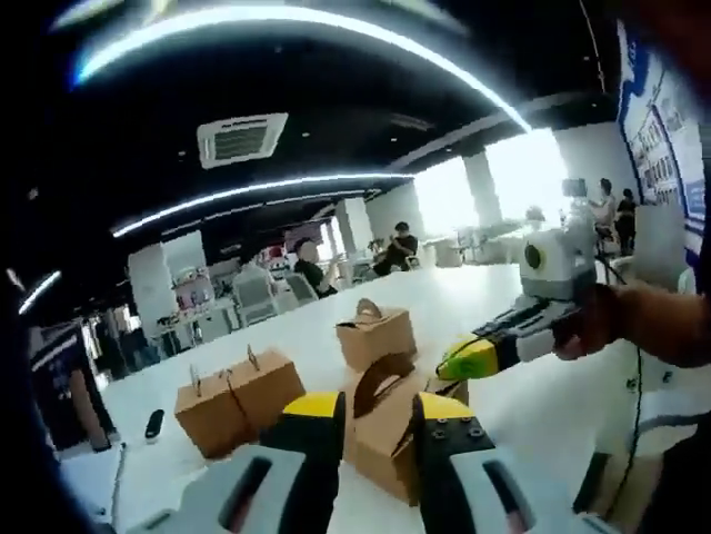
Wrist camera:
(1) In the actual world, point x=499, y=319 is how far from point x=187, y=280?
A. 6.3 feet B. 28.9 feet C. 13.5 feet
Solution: C.
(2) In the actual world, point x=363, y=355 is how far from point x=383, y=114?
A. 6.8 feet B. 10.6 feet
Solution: B.
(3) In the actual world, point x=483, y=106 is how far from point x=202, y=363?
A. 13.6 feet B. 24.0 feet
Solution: A.
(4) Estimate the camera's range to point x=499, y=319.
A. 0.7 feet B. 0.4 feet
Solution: A.
